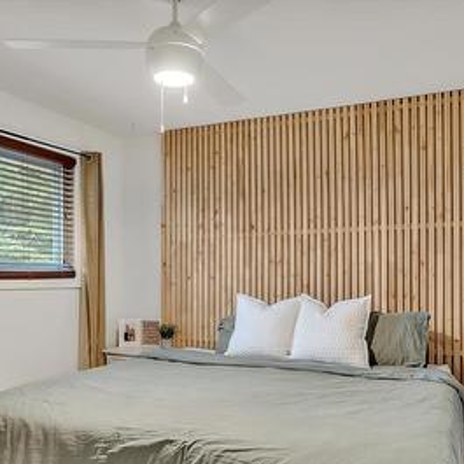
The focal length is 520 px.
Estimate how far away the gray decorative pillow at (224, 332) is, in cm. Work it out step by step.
Edges: (229, 314), (217, 354)
Physical size ≈ 29.2 cm
Apparent size = sqrt((229 - 217)^2 + (354 - 314)^2) = 42 px
Depth = focal length * physical size / apparent size = 520 * 29.2 / 42 = 361.5 cm
